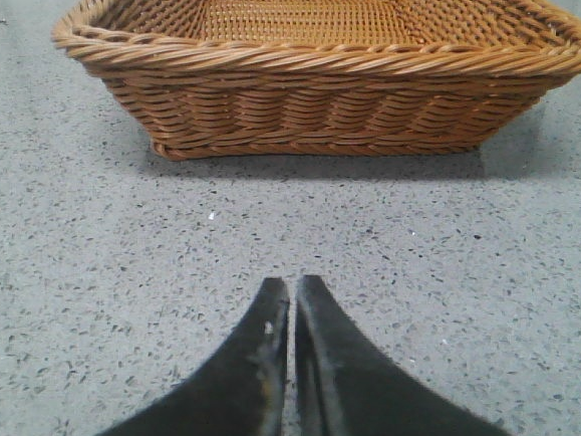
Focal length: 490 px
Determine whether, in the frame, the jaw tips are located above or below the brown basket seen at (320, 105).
Below.
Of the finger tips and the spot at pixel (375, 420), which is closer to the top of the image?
The finger tips.
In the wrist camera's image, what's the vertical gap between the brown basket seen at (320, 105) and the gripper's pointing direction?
3.1 cm up.
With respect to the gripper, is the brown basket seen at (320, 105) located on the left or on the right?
Right.
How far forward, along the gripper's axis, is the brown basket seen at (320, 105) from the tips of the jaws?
12.7 cm.
